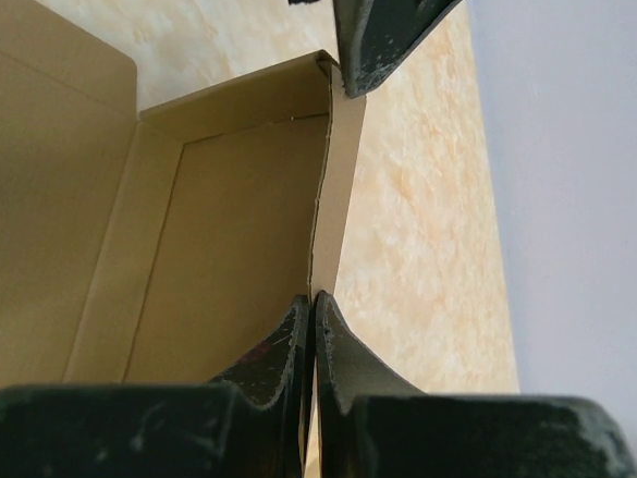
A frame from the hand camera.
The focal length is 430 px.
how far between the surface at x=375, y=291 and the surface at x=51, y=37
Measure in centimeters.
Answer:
about 31.2 cm
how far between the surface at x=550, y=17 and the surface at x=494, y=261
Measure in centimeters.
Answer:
about 33.5 cm
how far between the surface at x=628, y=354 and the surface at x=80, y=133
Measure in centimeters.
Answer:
about 74.8 cm
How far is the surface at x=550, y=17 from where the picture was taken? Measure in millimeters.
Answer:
about 525 mm
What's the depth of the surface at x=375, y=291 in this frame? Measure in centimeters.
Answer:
about 41.0 cm
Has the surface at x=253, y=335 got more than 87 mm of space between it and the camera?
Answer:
yes
